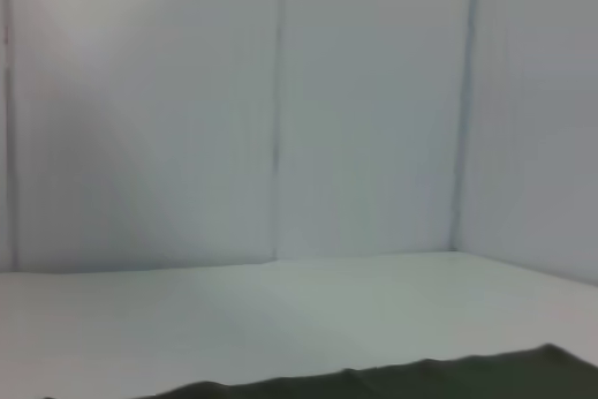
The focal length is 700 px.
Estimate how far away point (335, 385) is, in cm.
58.7
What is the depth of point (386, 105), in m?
1.135
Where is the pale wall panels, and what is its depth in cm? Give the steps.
Location: (148, 104)
Edges: (16, 111), (273, 111)
Size in the image = 273 - 16 = 257 px
True size ~ 36.7 cm
Depth = focal length * true size / size in the image = 700 * 36.7 / 257 = 100.0 cm
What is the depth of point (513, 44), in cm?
113.1
